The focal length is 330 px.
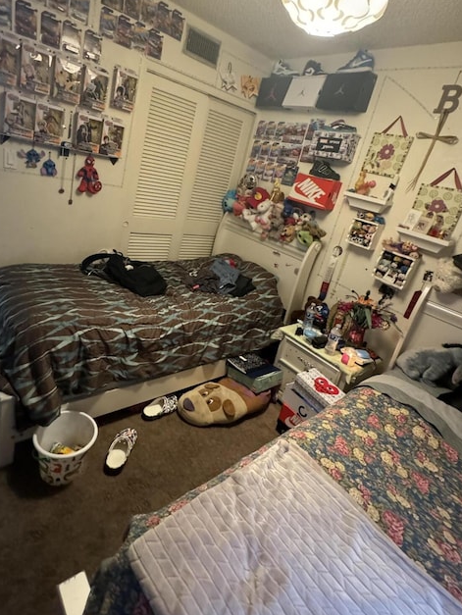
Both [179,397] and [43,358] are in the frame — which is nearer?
[43,358]

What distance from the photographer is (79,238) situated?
2458mm

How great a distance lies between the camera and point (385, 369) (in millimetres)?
2406

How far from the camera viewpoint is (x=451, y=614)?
0.93 m

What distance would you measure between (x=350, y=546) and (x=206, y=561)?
16.4 inches

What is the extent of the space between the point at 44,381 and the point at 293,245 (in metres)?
2.10

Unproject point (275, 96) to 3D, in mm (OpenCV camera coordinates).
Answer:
(381, -1882, 2741)

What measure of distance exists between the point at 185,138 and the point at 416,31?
1.70 m

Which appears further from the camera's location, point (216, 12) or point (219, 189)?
point (219, 189)

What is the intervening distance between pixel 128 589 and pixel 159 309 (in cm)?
147

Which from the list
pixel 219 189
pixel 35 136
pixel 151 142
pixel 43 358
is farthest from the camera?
pixel 219 189

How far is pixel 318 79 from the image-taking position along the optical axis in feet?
8.04

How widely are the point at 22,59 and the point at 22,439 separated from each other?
7.12ft

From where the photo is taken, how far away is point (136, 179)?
8.28ft

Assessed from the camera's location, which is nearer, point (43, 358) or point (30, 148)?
point (43, 358)

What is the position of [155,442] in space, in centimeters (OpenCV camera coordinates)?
(-46, 79, 202)

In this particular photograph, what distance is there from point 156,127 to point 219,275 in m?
1.30

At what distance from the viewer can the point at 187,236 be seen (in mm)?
3164

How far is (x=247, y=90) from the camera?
2785 mm

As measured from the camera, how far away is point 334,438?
1394mm

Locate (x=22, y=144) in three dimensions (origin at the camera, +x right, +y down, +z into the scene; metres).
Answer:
(-1.36, -1.06, 1.91)

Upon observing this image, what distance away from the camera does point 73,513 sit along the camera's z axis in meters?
1.56

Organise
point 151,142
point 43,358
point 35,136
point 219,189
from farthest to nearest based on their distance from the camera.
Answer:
1. point 219,189
2. point 151,142
3. point 35,136
4. point 43,358
